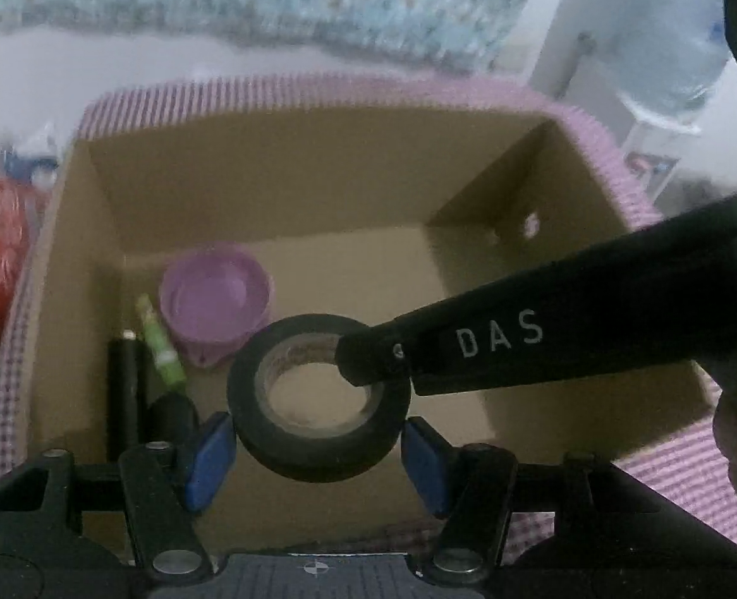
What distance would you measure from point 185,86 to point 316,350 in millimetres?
381

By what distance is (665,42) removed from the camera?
70.0cm

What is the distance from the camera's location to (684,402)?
193 millimetres

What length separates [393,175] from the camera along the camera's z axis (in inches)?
11.88

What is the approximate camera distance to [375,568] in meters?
0.062

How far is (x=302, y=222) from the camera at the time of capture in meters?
0.318

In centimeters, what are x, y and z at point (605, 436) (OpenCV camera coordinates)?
(13.7, 7.6, 24.1)

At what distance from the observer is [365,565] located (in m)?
0.063

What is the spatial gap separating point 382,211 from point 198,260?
12.9 cm

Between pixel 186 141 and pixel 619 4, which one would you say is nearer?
pixel 186 141

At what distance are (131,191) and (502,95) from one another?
0.386 m

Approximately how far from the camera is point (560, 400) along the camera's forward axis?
10.83 inches

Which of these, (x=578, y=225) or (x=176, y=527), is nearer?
(x=176, y=527)

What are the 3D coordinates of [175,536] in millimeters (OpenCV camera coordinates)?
(-29, 37, 63)

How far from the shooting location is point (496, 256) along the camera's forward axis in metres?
0.344

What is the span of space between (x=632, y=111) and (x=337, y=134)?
0.830 meters

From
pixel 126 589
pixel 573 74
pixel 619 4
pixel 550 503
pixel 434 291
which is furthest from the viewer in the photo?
pixel 573 74
